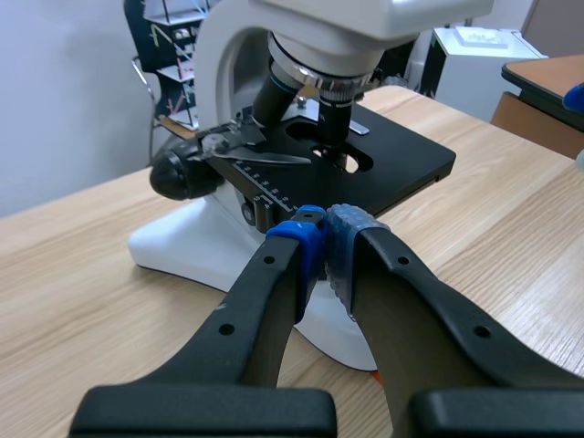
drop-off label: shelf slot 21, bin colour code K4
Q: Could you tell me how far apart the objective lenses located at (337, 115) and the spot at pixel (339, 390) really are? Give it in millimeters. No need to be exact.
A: about 232 mm
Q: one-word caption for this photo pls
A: Microscope
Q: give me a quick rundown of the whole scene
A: A white microscope with a black stage stands on a light wood-grain table. Dark gripper fingers, with blue and greyish material at their tips, come together in front of it. A pale wall and some other equipment are in the background.
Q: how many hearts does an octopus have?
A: An octopus has three hearts.
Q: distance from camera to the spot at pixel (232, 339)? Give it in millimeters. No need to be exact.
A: about 68 mm
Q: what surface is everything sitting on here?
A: A light wood-grain tabletop
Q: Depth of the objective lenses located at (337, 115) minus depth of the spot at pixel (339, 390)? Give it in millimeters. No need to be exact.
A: about -77 mm
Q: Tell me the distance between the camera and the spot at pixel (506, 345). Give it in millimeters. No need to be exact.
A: about 65 mm
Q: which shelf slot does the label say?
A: The label says shelf slot 21.
